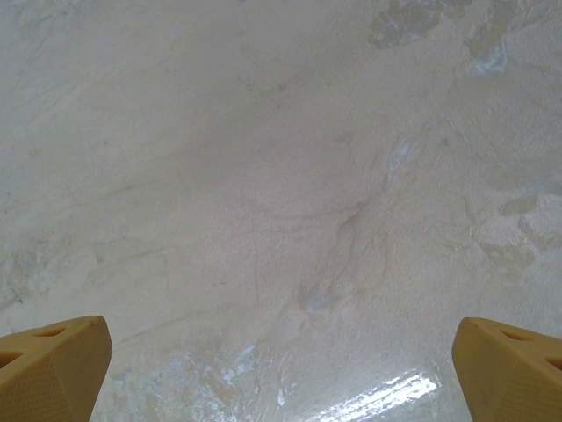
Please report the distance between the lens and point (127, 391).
Depth: 22.2 centimeters.

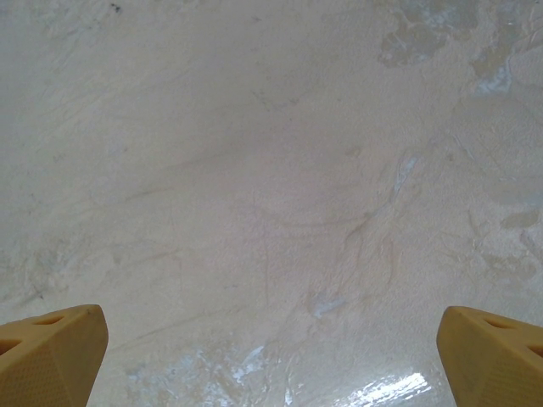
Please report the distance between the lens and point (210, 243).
Depth: 21.9 centimeters.

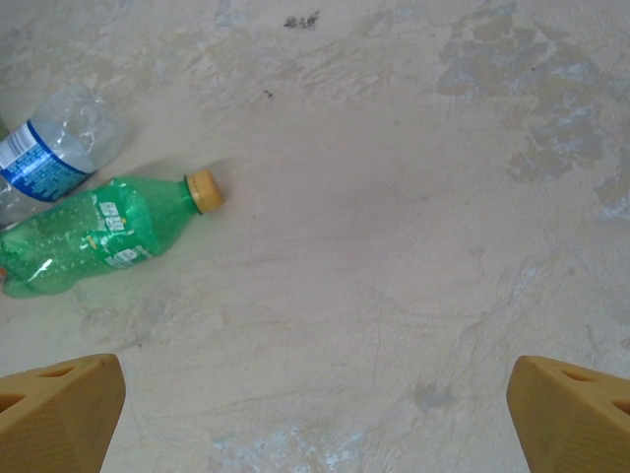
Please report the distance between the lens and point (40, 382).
Depth: 7.6 centimeters.

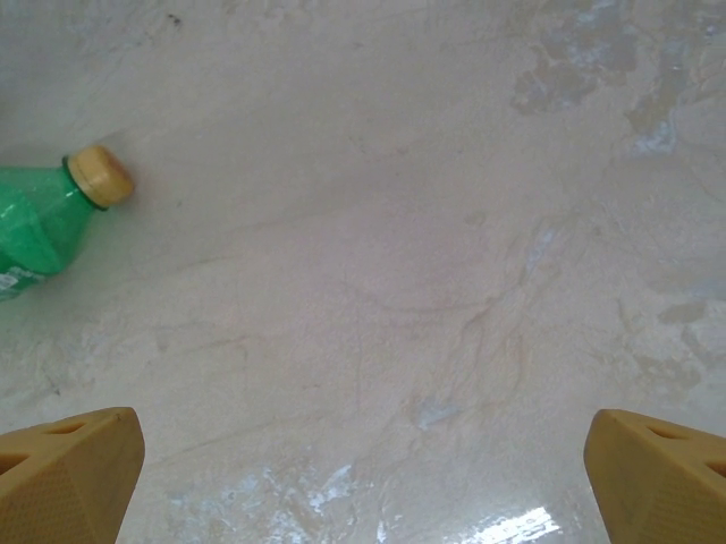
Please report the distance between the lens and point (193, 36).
Depth: 24.9 centimeters.

